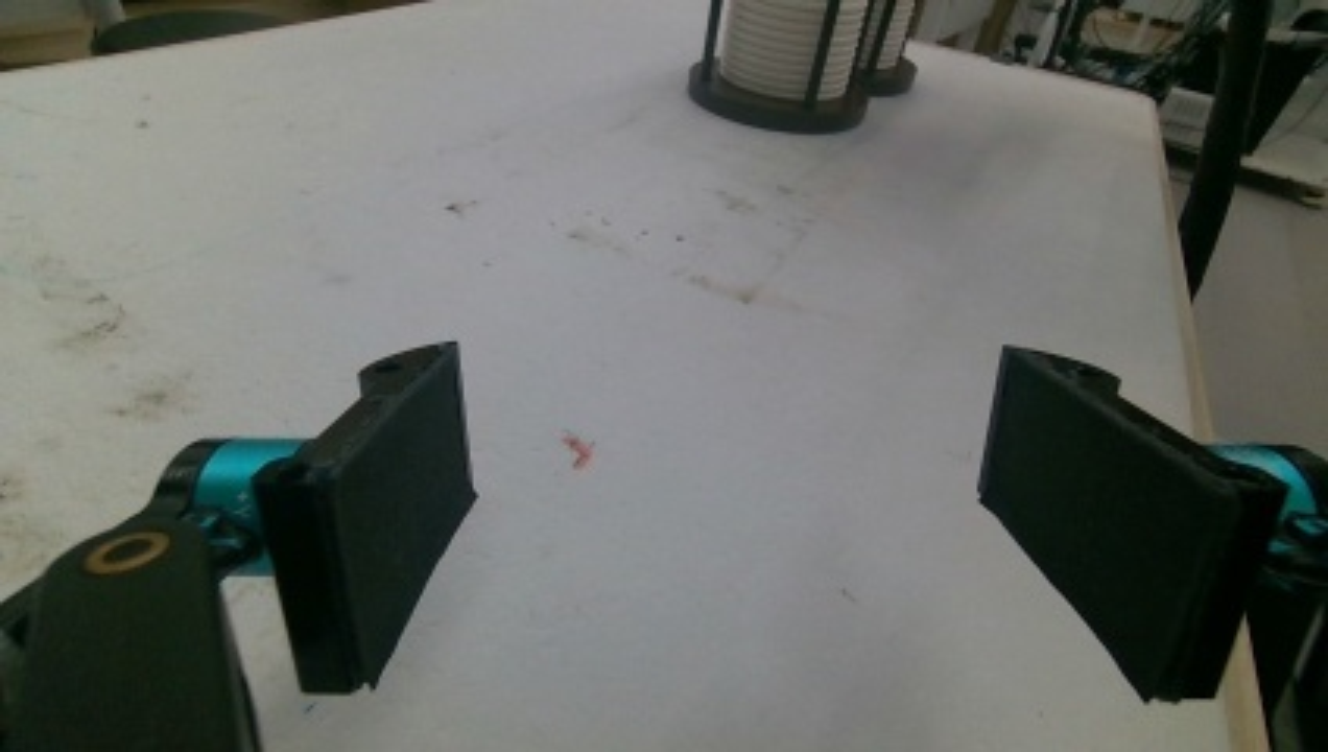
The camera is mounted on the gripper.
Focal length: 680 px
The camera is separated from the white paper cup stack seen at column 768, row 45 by 36.3 cm.
